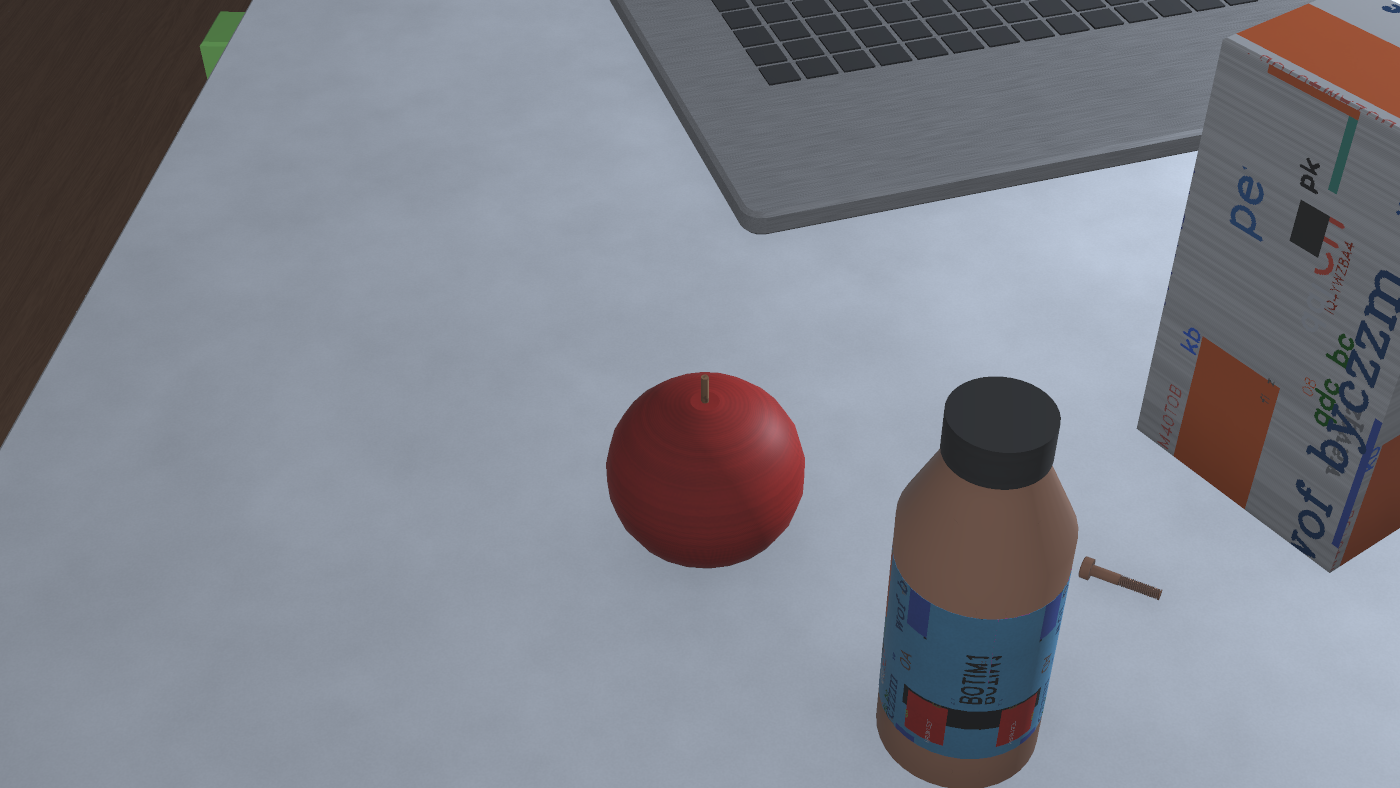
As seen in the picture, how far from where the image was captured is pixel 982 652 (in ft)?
1.489

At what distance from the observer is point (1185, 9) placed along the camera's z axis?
0.832m

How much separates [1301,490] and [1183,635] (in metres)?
0.066

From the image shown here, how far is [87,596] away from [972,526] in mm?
306

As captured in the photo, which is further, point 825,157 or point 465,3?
point 465,3

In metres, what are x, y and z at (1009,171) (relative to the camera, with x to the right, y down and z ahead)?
(0.136, -0.098, 0.728)

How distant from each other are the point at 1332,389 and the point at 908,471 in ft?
0.487

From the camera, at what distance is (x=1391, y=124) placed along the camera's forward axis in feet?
1.541

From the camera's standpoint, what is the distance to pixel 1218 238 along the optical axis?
0.542m

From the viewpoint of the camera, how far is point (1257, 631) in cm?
54.1

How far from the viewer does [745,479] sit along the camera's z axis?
0.525 m

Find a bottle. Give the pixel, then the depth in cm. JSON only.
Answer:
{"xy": [977, 590], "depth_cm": 43.8}

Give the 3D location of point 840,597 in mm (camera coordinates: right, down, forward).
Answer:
(47, 68, 553)

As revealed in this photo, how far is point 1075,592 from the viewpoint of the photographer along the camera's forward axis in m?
0.554

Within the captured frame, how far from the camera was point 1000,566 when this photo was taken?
0.435 metres

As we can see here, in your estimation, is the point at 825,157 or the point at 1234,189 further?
the point at 825,157

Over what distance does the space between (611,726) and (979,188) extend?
327 mm

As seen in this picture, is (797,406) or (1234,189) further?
(797,406)
